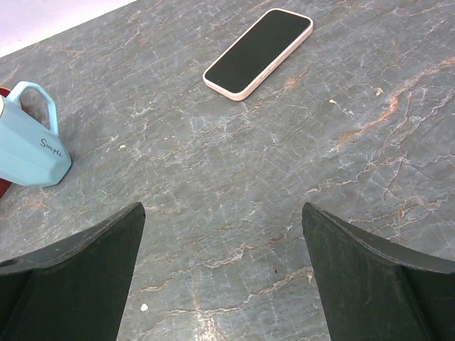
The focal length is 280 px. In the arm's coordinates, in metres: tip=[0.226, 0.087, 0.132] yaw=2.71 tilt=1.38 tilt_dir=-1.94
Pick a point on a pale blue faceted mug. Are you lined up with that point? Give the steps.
Pale blue faceted mug: pixel (28, 152)
Going straight down, the gripper lands at: (265, 256)
Error right in the picture: about -0.251 m
Error up in the picture: about 0.119 m
Picture right, in the arm's axes = (cos(yaw), sin(yaw)) = (cos(2.71), sin(2.71)) = (-0.908, 0.418)
Picture up, in the arm's axes = (-sin(yaw), cos(yaw)) = (-0.418, -0.908)
Move = error right * picture right + error up * picture up = -0.251 * (-0.908, 0.418) + 0.119 * (-0.418, -0.908) = (0.178, -0.213) m
Target = tip + move = (0.226, 0.087) + (0.178, -0.213) = (0.404, -0.126) m
Length of the move = sqrt(0.178^2 + (-0.213)^2) = 0.278 m
Lined up (within 0.02 m)? 0.278 >= 0.02, so no
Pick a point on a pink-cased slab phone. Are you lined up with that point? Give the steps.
Pink-cased slab phone: pixel (257, 53)
Going straight down, the gripper lands at: (265, 256)
Error right in the picture: about 0.013 m (measured parallel to the ground, though from here the point appears left of the landing spot)
Error up in the picture: about 0.251 m
Picture right, in the arm's axes = (cos(yaw), sin(yaw)) = (cos(2.71), sin(2.71)) = (-0.908, 0.418)
Picture up, in the arm's axes = (-sin(yaw), cos(yaw)) = (-0.418, -0.908)
Move = error right * picture right + error up * picture up = 0.013 * (-0.908, 0.418) + 0.251 * (-0.418, -0.908) = (-0.117, -0.222) m
Target = tip + move = (0.226, 0.087) + (-0.117, -0.222) = (0.109, -0.135) m
Length of the move = sqrt((-0.117)^2 + (-0.222)^2) = 0.251 m
Lined up (within 0.02 m)? 0.251 >= 0.02, so no
